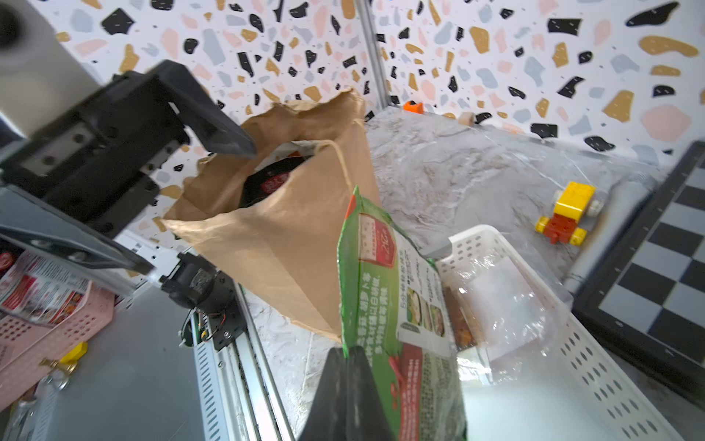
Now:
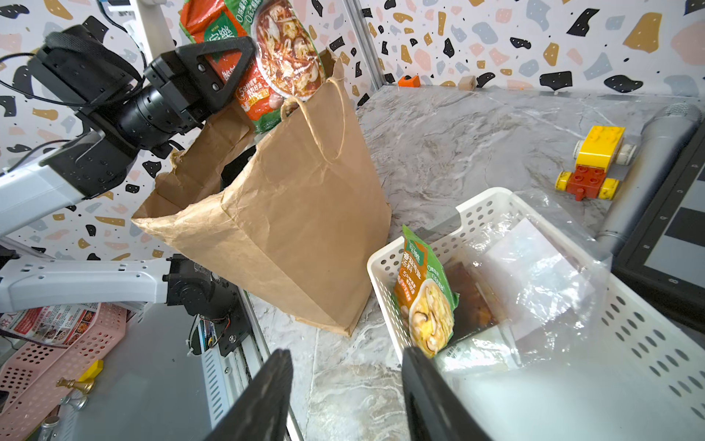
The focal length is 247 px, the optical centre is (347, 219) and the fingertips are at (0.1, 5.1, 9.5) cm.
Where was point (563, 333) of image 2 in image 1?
[529, 359]
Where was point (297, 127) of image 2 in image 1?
[327, 161]
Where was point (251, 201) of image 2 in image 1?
[279, 219]
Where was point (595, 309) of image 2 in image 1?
[556, 341]
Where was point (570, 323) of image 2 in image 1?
[535, 351]
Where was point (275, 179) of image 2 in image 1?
[302, 202]
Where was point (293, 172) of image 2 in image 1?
[317, 198]
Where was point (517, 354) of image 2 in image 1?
[490, 373]
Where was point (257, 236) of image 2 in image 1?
[278, 249]
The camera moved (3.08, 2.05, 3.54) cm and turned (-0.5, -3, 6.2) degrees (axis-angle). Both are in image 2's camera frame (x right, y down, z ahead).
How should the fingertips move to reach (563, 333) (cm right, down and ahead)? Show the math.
Same point in image 1: (529, 359)
Lens distortion: small
With the camera's turn undone = (529, 359) rotated by (0.5, 3, -6.2) degrees = (564, 340)
Disparity in y = 340 - 333 = 7 px, too small to triangulate
Depth by eye ≈ 23.1 cm
Right of the camera ≈ 20.3 cm
Down from the camera ≈ 10.0 cm
Offset = (right, down, depth) - fingertips = (20.3, 10.0, 23.1) - (0.1, 5.1, 9.5) = (20.2, 4.9, 13.6) cm
Between the fingers? no
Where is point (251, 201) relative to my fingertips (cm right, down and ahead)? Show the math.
Same point in image 1: (279, 219)
Lens distortion: small
With the camera's turn undone = (279, 219) rotated by (0.5, 3, -6.2) degrees = (293, 223)
Disparity in x = 293 - 251 = 42 px
Pixels from centre = 293 - 347 = -54 px
Depth = (focal length * move right - pixels from centre * move ahead) / disparity = (247 * 3.08 - (-54) * 3.54) / 42 = (760.76 - (-191.16)) / 42 = 951.92 / 42 = 22.7 cm
Right of the camera ≈ -8.8 cm
Down from the camera ≈ -1.5 cm
Offset = (right, down, depth) - fingertips = (-8.8, -1.5, 22.7) - (0.1, 5.1, 9.5) = (-8.9, -6.6, 13.2) cm
Between the fingers? no
